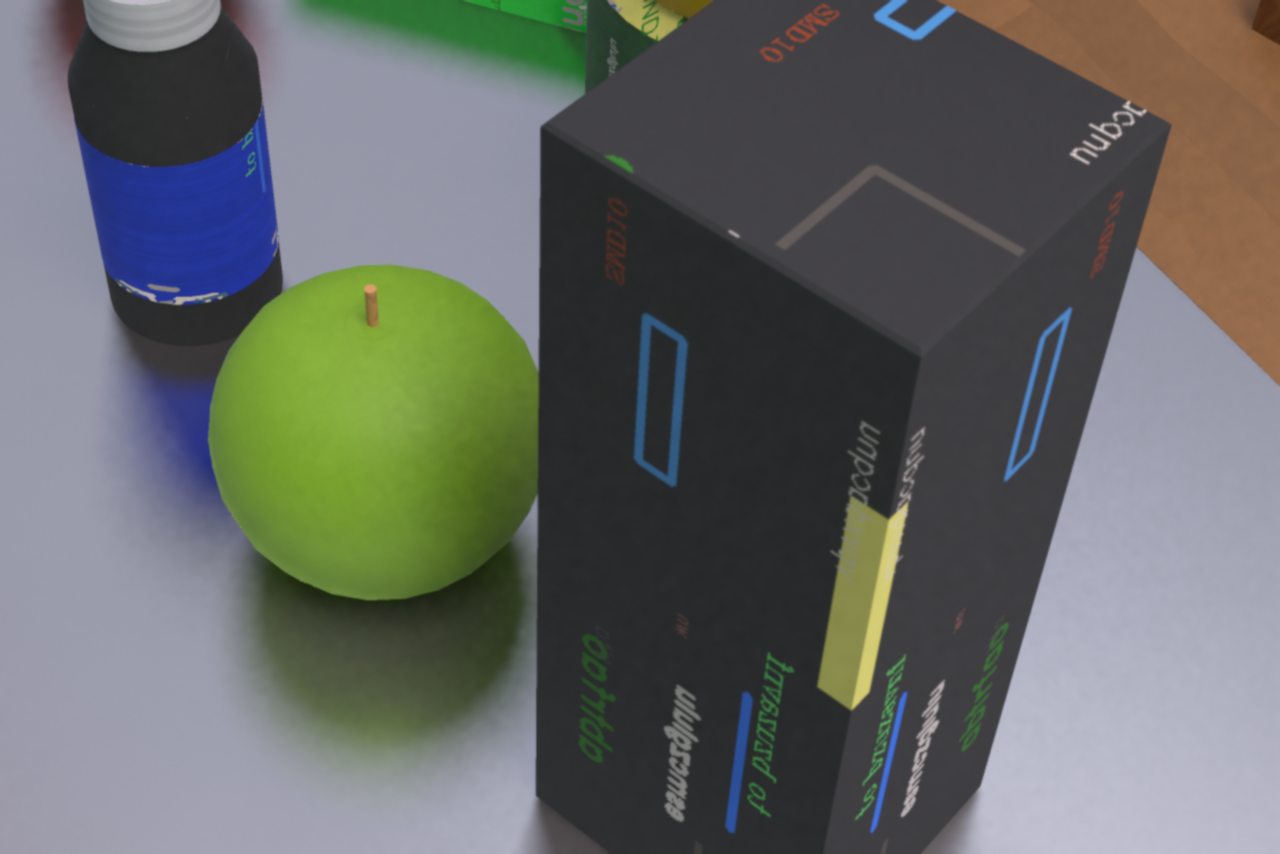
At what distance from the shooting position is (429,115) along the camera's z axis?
2.013 ft

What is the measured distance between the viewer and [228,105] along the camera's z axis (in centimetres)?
50.5

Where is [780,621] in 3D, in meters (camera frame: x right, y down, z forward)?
(0.023, 0.032, 0.364)

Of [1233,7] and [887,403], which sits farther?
[1233,7]

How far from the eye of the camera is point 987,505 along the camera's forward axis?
36.5 cm

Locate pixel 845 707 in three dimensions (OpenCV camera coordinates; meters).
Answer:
(0.034, 0.046, 0.366)

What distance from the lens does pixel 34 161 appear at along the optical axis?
0.595m

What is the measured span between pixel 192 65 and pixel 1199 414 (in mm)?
258

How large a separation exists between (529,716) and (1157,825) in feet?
0.449

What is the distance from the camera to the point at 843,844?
1.339ft

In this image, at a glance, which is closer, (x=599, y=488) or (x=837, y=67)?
(x=837, y=67)

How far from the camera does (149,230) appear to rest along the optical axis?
523 mm

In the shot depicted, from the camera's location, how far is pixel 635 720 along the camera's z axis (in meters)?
0.419

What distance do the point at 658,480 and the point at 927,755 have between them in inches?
3.76

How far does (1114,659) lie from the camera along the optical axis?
0.500 m

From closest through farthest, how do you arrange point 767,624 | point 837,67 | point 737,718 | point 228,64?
point 837,67, point 767,624, point 737,718, point 228,64

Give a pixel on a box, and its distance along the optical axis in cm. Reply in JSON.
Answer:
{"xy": [811, 414], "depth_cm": 32.6}

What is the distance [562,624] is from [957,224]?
0.133 metres
